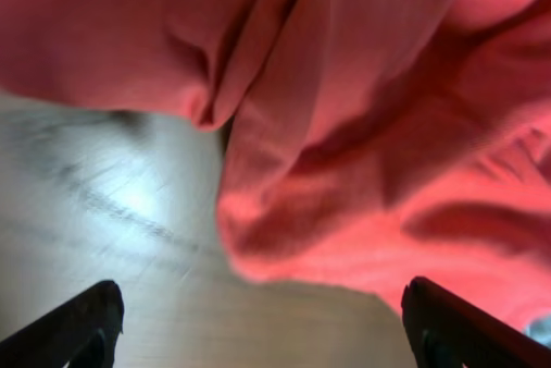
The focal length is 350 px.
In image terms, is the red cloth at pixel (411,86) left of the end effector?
no
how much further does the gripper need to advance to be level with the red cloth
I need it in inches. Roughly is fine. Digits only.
3
